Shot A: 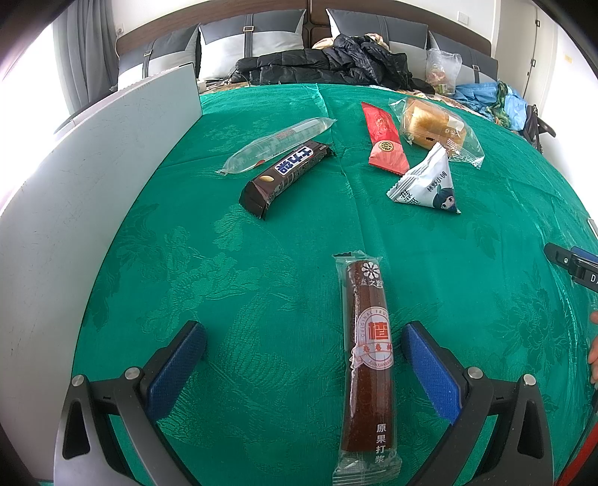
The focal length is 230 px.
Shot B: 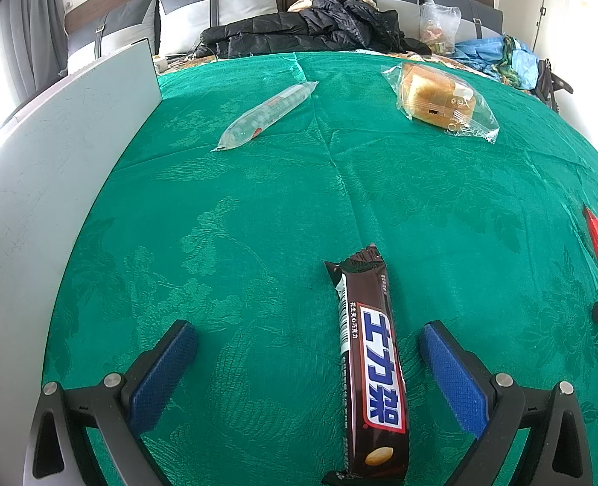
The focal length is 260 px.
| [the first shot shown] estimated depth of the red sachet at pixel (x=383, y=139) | 19.1 cm |
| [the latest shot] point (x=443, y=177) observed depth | 17.5 cm |
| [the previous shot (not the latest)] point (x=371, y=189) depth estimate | 17.7 cm |
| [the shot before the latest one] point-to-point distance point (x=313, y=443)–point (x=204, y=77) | 135.4 cm |
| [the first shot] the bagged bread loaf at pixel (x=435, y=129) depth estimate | 19.8 cm |
